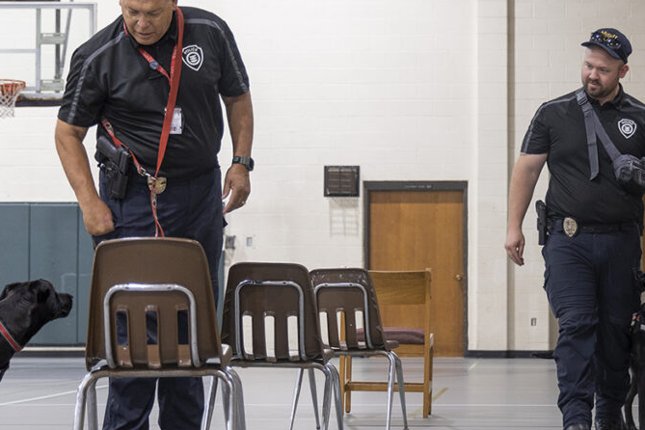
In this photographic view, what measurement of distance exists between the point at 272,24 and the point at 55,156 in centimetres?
300

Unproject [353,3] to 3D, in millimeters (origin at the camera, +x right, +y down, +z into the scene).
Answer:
(364, -2495, 25983)

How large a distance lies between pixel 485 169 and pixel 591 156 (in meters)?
16.2

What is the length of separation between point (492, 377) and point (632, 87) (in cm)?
732

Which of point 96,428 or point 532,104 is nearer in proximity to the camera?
point 96,428

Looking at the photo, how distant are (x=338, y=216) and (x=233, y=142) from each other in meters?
17.5

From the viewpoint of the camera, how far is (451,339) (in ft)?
84.4

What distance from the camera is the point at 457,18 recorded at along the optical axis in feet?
84.9

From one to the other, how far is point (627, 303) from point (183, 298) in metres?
3.55

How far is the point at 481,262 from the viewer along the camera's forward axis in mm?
25482

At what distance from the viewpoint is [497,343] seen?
2537 cm

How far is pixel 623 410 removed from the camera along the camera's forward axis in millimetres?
11734

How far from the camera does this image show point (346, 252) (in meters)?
25.7

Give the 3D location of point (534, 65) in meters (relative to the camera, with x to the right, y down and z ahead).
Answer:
(2.47, -1.74, 25.62)

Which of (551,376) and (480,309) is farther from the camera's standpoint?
(480,309)

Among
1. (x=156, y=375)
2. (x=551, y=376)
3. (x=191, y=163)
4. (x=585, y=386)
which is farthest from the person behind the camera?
(x=551, y=376)

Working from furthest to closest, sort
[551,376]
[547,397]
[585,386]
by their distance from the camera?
[551,376], [547,397], [585,386]

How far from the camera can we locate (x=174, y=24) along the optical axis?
25.1 ft

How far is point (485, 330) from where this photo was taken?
2545cm

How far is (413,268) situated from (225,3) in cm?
386

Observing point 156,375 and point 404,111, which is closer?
point 156,375

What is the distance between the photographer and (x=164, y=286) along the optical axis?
615 centimetres

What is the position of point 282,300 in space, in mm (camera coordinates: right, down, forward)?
(-138, 298, 7705)
